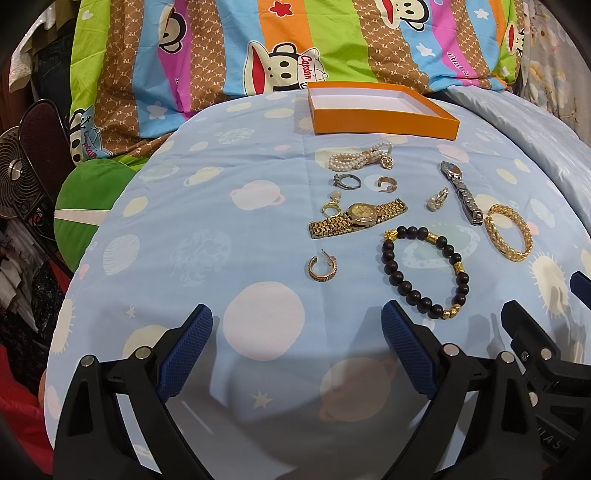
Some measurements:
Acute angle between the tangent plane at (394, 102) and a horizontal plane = 3 deg
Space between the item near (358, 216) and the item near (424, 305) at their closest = 1.1 cm
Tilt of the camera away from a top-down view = 40 deg
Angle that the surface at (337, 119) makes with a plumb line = 1 deg
